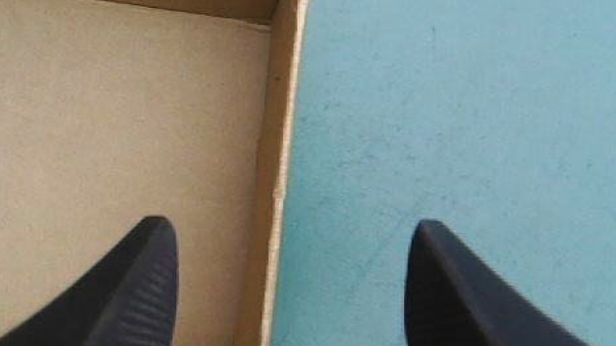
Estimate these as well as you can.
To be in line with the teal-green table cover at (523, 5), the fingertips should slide twelve centimetres right.
